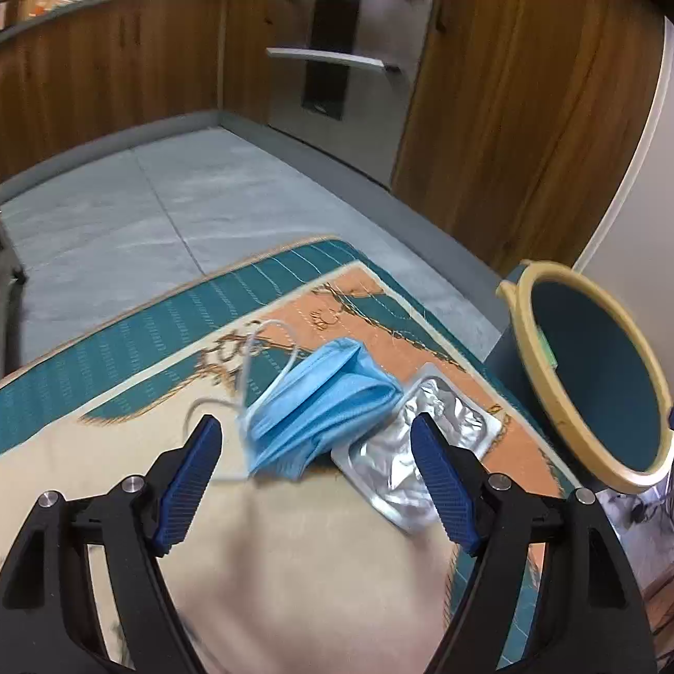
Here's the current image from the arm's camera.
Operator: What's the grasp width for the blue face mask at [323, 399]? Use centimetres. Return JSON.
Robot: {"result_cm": 5}
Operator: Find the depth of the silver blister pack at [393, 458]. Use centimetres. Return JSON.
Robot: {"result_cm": 16}
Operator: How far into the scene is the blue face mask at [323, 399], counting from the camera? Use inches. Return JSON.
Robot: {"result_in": 6}
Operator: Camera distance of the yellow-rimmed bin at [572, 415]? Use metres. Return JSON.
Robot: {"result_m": 0.16}
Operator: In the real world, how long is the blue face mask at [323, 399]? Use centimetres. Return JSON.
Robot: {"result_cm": 8}
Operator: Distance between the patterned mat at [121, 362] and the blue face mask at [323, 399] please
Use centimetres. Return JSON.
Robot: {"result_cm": 14}
